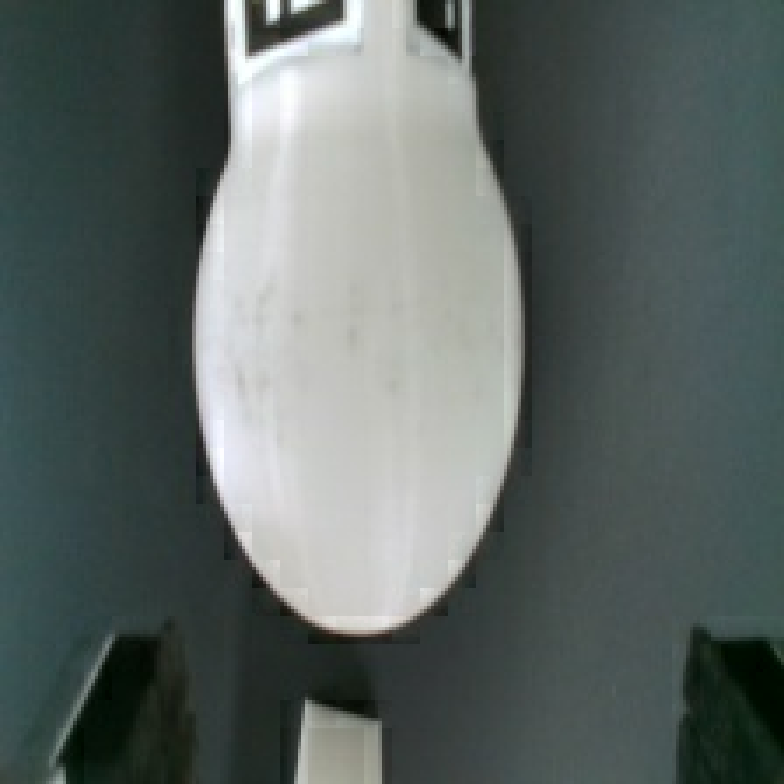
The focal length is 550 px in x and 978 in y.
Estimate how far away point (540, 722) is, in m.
0.152
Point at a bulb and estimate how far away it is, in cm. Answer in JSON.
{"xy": [358, 337], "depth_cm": 8.8}
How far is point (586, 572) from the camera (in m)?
0.148
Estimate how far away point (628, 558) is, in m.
0.148
